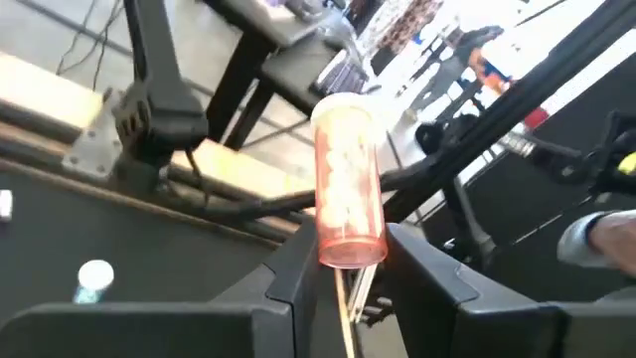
Which side of the image should the white cap seen at (95, 274) move toward to become horizontally centred? right
Which is it in the photo: is the white cap seen at (95, 274) to the left or to the right of the pink bottle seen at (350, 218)? left
Is the pink bottle too wide to fit between gripper fingers that open to 3.7 centimeters? no
The pink bottle doesn't move, so does the white cap seen at (95, 274) have to travel farther from the camera or closer to the camera to get to it? closer
If the white cap seen at (95, 274) were slid to the pink bottle, which way would it move in the image, down or up? up
